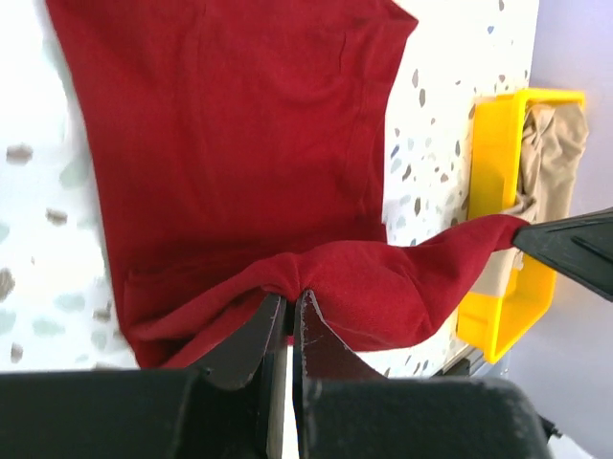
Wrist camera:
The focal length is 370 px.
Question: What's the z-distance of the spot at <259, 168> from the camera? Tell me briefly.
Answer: Roughly 27.4 cm.

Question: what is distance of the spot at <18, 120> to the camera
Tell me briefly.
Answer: Looks like 18.1 cm.

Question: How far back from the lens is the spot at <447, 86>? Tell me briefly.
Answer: Close to 42.5 cm.

